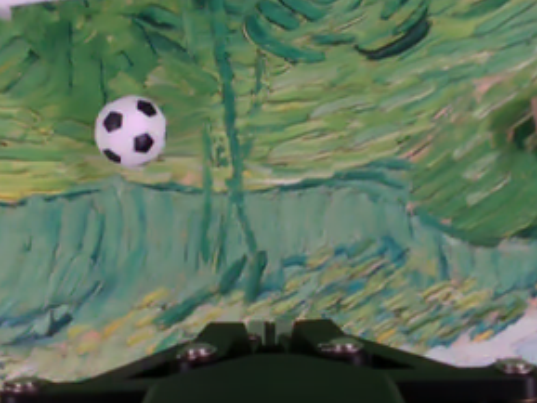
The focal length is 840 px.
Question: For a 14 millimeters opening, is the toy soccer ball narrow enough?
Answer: No

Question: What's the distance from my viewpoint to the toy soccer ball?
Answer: Around 403 millimeters.

